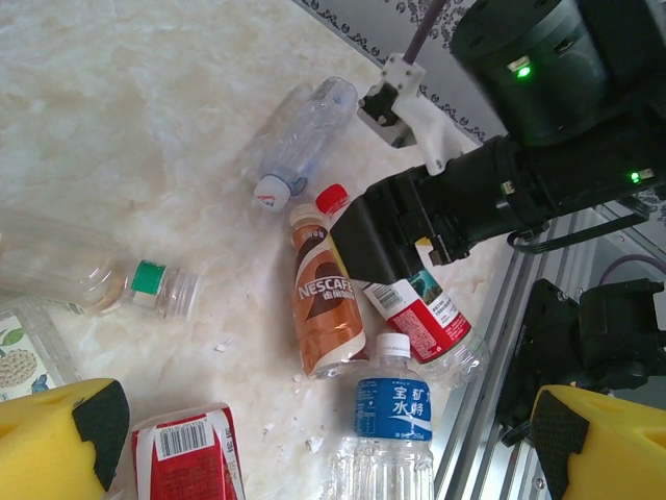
In a Cartesian frame with y pointing up over the image, would subtracting the y of the green-banded bottle at (116,282) from the y of the red-label bottle at (188,458) give a positive or negative number?
a: positive
b: negative
=> b
Which direction, right or left, would you tug the green-banded bottle at (116,282) to get it nearer the middle of the image?
a: right
b: left
=> a
From the camera's view, which side of the gripper, left or right, is the same side the green-banded bottle at (116,282) is on?
a: left
b: right
=> a
If the photo is cropped starting at the lower edge, would the green-banded bottle at (116,282) be removed before the red-label bottle at (188,458)?
a: no
b: yes
=> a
